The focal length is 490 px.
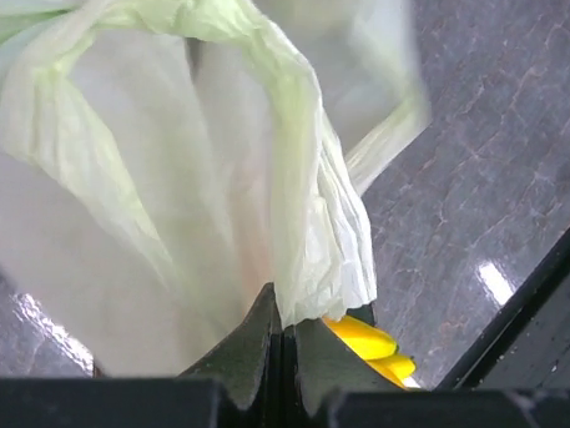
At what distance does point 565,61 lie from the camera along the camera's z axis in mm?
494

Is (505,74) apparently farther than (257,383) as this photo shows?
Yes

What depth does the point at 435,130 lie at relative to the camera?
436 millimetres

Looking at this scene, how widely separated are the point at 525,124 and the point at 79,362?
0.446m

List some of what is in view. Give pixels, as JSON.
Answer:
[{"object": "bag", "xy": [195, 154]}]

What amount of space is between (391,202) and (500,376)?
0.713ft

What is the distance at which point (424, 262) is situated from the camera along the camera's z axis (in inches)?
17.20

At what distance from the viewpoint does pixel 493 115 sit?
1.513 ft

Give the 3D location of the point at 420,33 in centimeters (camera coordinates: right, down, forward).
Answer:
(11.8, -15.7, 42.7)

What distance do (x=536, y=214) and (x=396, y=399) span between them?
0.517 meters

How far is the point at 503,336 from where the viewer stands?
1.573ft

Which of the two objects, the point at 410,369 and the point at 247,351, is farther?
the point at 410,369

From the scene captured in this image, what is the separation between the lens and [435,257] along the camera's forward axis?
0.441 metres

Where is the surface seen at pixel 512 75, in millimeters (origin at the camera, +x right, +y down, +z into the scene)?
(218, -133, 468)

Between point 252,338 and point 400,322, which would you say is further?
point 400,322

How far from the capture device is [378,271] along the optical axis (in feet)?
1.373

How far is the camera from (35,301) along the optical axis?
0.320m
